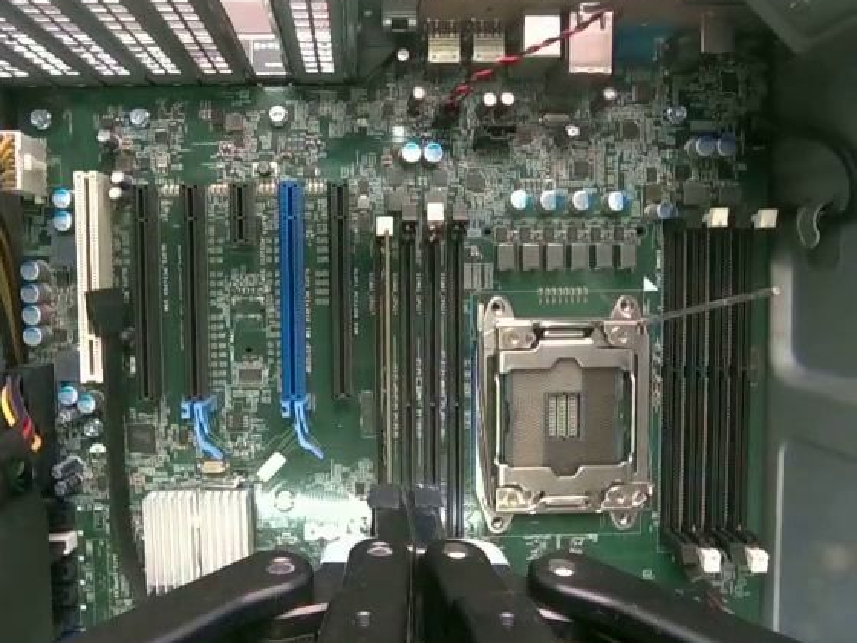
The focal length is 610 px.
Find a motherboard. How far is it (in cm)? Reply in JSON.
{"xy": [383, 280], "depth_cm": 25.6}
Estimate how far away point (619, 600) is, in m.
0.090
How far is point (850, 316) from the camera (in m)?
0.226
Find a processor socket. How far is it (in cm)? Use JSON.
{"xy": [562, 383], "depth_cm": 25.8}
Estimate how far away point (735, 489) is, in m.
0.259
